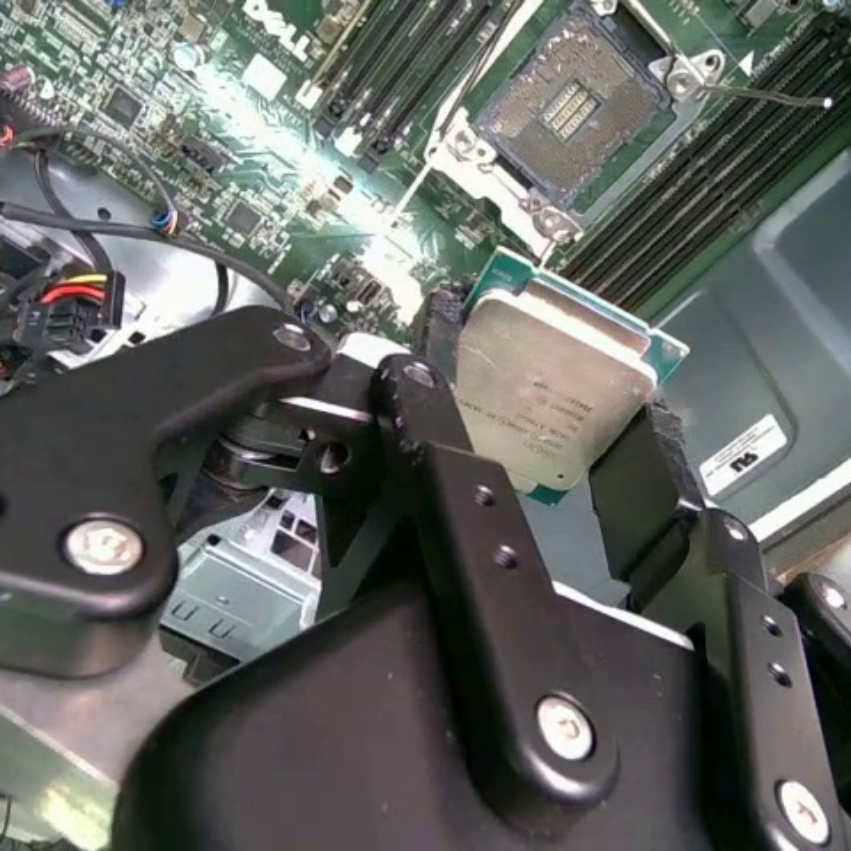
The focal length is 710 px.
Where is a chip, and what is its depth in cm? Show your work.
Position in the image: (584, 96)
Edge pixels: (514, 163), (627, 50)
Size in the image = √((627 - 514)² + (163 - 50)²) = 160 px
True size ≈ 5.7 cm
Distance = focal length · true size / size in the image = 710 · 5.7 / 160 = 25.3 cm
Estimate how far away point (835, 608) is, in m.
0.113
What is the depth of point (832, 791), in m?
0.074
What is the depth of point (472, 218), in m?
0.294
